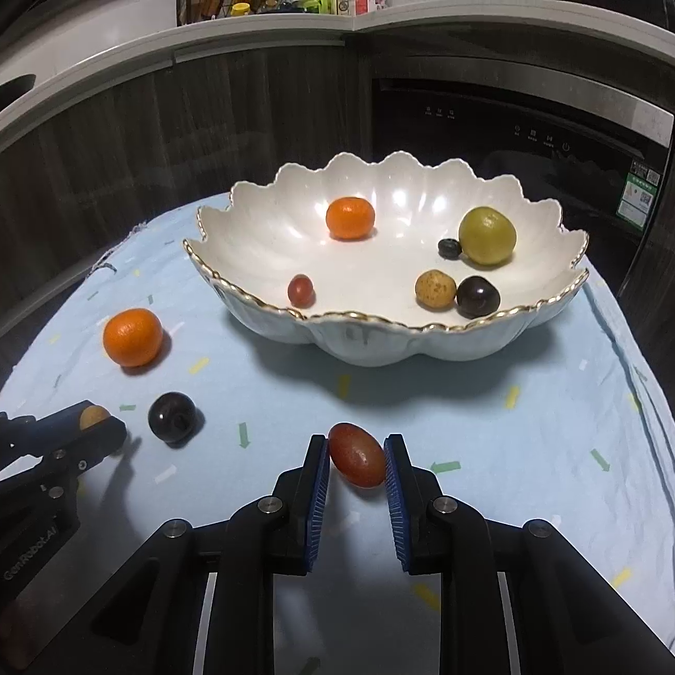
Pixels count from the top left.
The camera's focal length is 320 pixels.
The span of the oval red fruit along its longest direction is 0.029 meters.
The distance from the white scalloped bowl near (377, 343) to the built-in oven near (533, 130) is 0.449 meters.
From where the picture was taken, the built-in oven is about 0.316 meters away.
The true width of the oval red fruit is 0.018 meters.
